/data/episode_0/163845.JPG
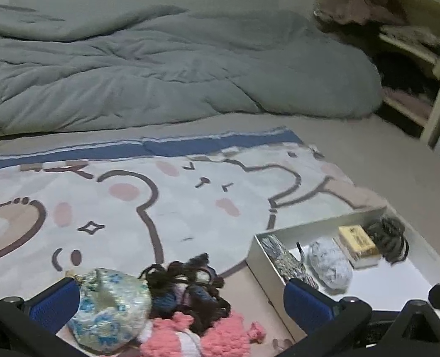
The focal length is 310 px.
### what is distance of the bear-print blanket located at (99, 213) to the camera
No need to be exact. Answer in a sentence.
The image puts the bear-print blanket located at (99, 213) at a depth of 42 centimeters.

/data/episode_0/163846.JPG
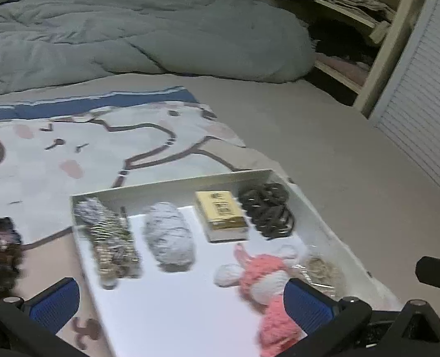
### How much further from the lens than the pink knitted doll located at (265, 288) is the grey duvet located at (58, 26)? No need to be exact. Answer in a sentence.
The distance from the camera to the grey duvet located at (58, 26) minus the distance to the pink knitted doll located at (265, 288) comes out to 35 centimeters.

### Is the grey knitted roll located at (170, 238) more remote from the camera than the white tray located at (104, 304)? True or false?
True

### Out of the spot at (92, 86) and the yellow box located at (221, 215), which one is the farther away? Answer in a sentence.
Of the spot at (92, 86) and the yellow box located at (221, 215), the more remote from the camera is the spot at (92, 86).

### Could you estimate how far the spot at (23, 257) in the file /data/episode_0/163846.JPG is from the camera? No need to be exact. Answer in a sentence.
Measured from the camera, the spot at (23, 257) in the file /data/episode_0/163846.JPG is 29 centimeters away.

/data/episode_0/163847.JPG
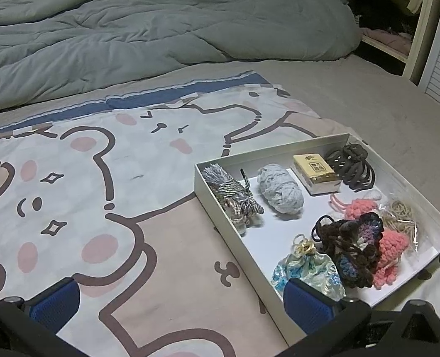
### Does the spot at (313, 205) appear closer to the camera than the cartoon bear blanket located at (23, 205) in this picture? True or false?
False

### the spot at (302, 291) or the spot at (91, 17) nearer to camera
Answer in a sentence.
Of the spot at (302, 291) and the spot at (91, 17), the camera is closer to the spot at (302, 291).

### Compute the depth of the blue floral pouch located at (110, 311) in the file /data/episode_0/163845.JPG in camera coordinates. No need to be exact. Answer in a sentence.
Relative to the camera, the blue floral pouch located at (110, 311) in the file /data/episode_0/163845.JPG sits at a depth of 27 centimeters.

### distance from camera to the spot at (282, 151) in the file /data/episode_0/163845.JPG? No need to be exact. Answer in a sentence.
The spot at (282, 151) in the file /data/episode_0/163845.JPG lies at roughly 70 centimeters from the camera.

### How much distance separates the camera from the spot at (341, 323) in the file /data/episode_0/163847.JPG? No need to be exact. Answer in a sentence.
Relative to the camera, the spot at (341, 323) in the file /data/episode_0/163847.JPG sits at a depth of 8 centimeters.

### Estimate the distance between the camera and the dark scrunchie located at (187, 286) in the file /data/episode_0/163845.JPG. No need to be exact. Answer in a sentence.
The dark scrunchie located at (187, 286) in the file /data/episode_0/163845.JPG sits 30 centimeters from the camera.

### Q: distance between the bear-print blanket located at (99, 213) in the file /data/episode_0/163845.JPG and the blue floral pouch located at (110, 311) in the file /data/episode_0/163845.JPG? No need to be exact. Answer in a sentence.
The Euclidean distance from the bear-print blanket located at (99, 213) in the file /data/episode_0/163845.JPG to the blue floral pouch located at (110, 311) in the file /data/episode_0/163845.JPG measures 19 centimeters.

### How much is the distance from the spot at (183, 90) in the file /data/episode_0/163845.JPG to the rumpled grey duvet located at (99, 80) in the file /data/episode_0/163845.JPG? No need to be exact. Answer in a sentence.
The real-world distance between the spot at (183, 90) in the file /data/episode_0/163845.JPG and the rumpled grey duvet located at (99, 80) in the file /data/episode_0/163845.JPG is approximately 21 centimeters.

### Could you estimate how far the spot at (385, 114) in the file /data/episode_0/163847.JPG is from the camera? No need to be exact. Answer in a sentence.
The distance between the lens and the spot at (385, 114) in the file /data/episode_0/163847.JPG is 79 centimeters.

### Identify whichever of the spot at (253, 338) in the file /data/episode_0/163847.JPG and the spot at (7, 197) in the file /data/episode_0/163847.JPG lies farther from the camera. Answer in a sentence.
For the spot at (253, 338) in the file /data/episode_0/163847.JPG versus the spot at (7, 197) in the file /data/episode_0/163847.JPG, the deeper object is the spot at (7, 197) in the file /data/episode_0/163847.JPG.

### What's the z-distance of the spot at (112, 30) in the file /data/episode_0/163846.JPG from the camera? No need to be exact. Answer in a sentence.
The camera sees the spot at (112, 30) in the file /data/episode_0/163846.JPG at a depth of 71 centimeters.

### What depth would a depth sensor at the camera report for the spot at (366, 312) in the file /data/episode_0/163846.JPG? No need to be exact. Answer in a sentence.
The spot at (366, 312) in the file /data/episode_0/163846.JPG has a depth from the camera of 9 centimeters.

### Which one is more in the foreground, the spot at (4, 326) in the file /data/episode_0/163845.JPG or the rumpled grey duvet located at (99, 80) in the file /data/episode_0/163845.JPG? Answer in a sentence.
Between the spot at (4, 326) in the file /data/episode_0/163845.JPG and the rumpled grey duvet located at (99, 80) in the file /data/episode_0/163845.JPG, the one that comes first in depth is the spot at (4, 326) in the file /data/episode_0/163845.JPG.

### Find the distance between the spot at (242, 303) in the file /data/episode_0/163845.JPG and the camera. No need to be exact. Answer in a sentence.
The spot at (242, 303) in the file /data/episode_0/163845.JPG has a depth from the camera of 36 centimeters.

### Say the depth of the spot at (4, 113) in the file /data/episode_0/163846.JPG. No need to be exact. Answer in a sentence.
Measured from the camera, the spot at (4, 113) in the file /data/episode_0/163846.JPG is 48 centimeters away.

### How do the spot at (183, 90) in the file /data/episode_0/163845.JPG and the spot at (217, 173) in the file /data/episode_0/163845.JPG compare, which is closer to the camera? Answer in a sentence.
In the depth comparison of the spot at (183, 90) in the file /data/episode_0/163845.JPG and the spot at (217, 173) in the file /data/episode_0/163845.JPG, the closer one is the spot at (217, 173) in the file /data/episode_0/163845.JPG.

